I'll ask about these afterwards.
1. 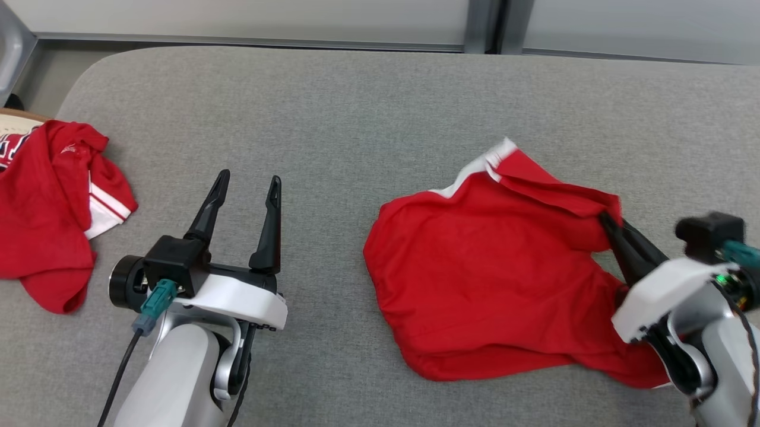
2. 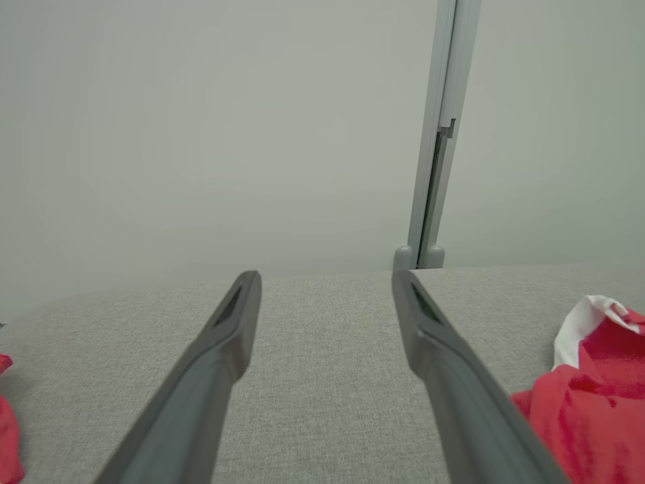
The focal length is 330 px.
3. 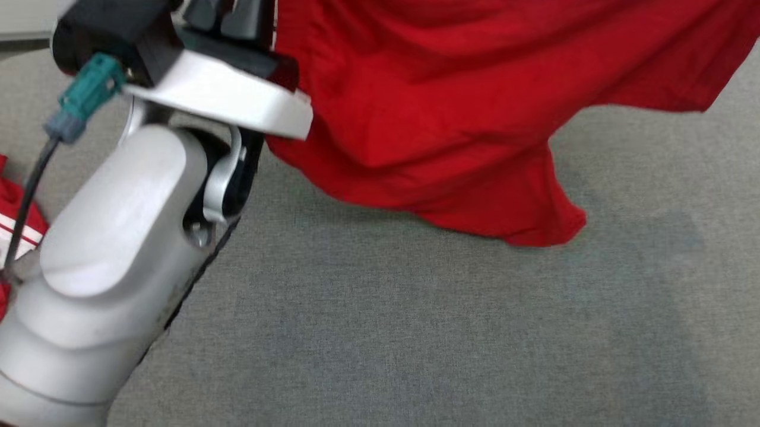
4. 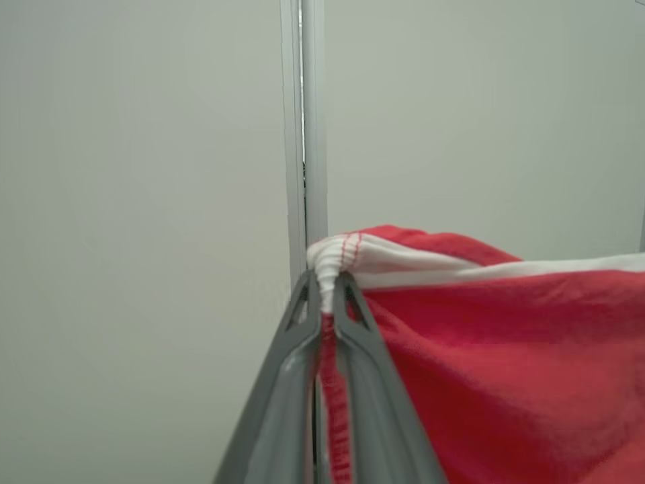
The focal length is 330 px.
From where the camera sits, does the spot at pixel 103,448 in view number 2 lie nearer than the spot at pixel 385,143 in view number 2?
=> yep
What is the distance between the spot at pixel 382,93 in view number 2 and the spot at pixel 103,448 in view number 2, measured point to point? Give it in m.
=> ~0.612m
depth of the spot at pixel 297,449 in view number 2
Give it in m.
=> It's 0.196m away.
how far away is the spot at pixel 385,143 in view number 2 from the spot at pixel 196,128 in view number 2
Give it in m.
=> About 0.348m apart.
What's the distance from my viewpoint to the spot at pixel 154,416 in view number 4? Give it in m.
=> About 0.527m from the camera.
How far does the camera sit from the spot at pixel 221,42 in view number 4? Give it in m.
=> The spot at pixel 221,42 in view number 4 sits about 0.514m away.
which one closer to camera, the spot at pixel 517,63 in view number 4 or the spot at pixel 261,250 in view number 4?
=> It looks like the spot at pixel 261,250 in view number 4 is nearer.
